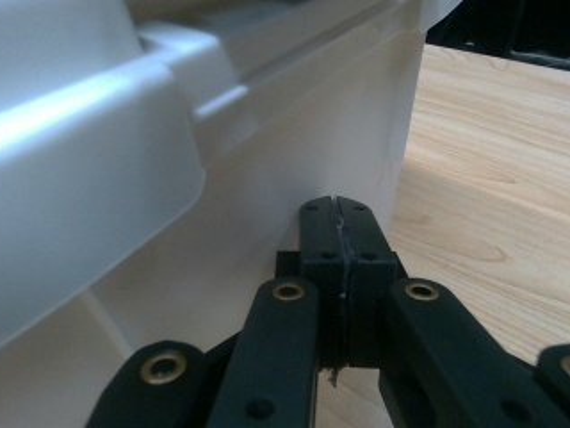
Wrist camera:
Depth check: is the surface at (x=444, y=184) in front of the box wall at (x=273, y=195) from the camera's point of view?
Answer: no
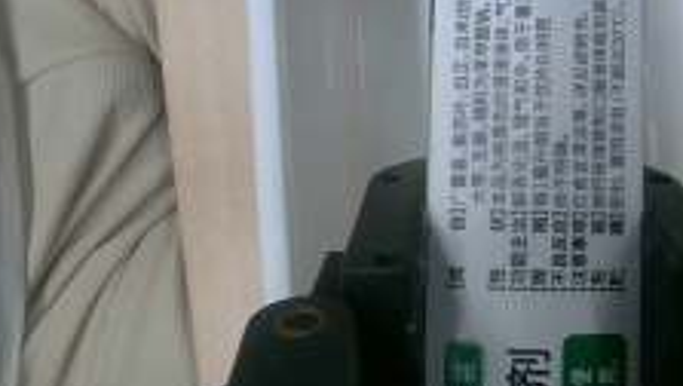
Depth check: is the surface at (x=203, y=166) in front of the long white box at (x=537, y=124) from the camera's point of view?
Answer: no
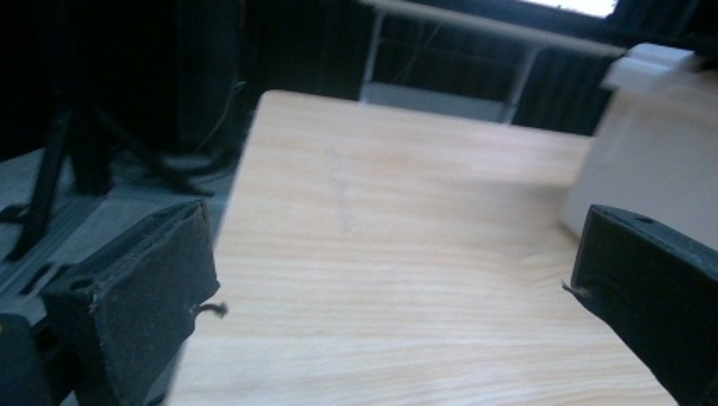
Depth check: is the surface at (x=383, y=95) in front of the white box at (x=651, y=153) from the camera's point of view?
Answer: no
